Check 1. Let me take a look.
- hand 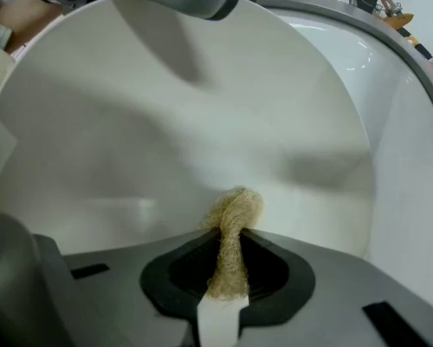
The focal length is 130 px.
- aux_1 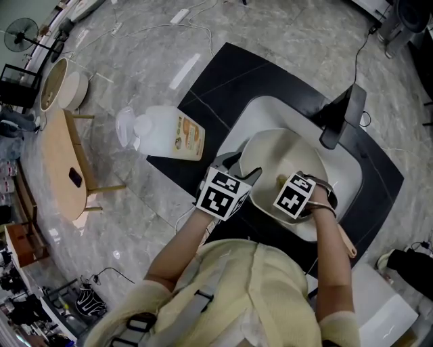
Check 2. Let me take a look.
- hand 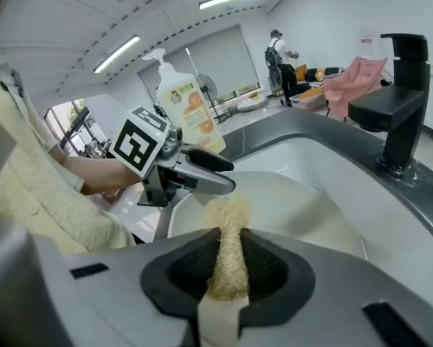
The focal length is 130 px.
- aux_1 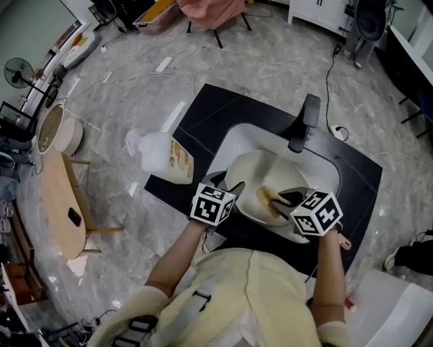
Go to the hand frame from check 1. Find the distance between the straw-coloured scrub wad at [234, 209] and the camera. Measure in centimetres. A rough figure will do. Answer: 11 centimeters
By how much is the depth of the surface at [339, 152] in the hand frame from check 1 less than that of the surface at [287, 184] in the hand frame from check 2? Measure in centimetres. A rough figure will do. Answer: 16 centimeters
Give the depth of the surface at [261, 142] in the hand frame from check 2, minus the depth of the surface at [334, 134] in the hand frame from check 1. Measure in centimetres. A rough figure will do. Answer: 20 centimeters
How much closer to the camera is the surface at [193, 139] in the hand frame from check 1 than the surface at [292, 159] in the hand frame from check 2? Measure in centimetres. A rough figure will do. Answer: 18 centimeters
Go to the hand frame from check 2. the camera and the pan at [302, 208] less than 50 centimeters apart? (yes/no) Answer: yes
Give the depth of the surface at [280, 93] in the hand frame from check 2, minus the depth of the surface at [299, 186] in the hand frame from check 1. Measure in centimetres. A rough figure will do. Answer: 323 centimeters
